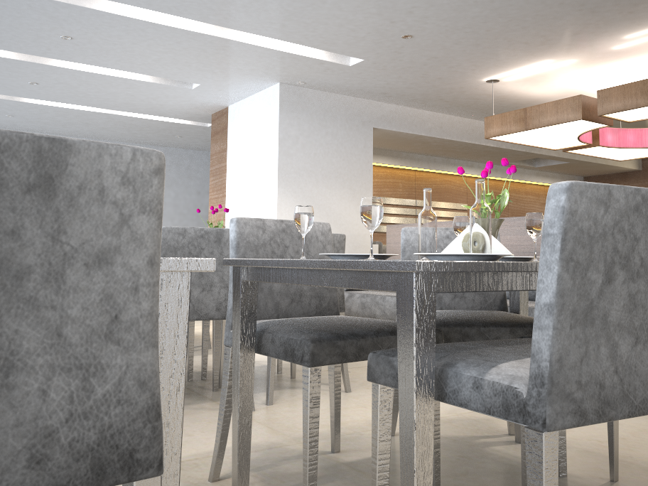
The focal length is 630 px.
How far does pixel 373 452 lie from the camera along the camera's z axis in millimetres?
1327

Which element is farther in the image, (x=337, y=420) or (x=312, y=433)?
(x=337, y=420)

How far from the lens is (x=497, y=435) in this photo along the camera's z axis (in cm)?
235

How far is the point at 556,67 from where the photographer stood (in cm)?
589

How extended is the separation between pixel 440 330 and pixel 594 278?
82 centimetres

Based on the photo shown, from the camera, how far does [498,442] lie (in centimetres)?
226

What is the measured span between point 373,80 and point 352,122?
74cm

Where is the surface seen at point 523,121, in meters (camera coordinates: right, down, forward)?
(1.93, -1.17, 5.99)

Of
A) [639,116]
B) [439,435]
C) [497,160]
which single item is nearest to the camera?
[439,435]

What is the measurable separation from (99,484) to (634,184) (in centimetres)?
1123

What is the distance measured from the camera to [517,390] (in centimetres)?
101

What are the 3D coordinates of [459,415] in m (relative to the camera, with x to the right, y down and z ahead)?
(0.56, 0.71, 2.65)

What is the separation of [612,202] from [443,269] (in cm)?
29

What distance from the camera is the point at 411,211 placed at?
921cm

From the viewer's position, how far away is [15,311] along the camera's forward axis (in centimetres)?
65

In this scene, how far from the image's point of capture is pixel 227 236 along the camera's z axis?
2.63 m

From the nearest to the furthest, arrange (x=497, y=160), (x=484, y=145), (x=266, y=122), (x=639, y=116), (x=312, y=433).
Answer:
(x=312, y=433), (x=639, y=116), (x=266, y=122), (x=484, y=145), (x=497, y=160)

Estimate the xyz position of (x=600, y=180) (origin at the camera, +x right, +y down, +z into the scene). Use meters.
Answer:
(4.89, -1.11, 10.96)

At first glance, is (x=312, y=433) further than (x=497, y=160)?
No

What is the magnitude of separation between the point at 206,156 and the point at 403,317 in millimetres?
10218

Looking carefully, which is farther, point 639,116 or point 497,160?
point 497,160

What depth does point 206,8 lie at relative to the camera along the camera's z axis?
15.1 ft

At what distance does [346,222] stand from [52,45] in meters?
3.41
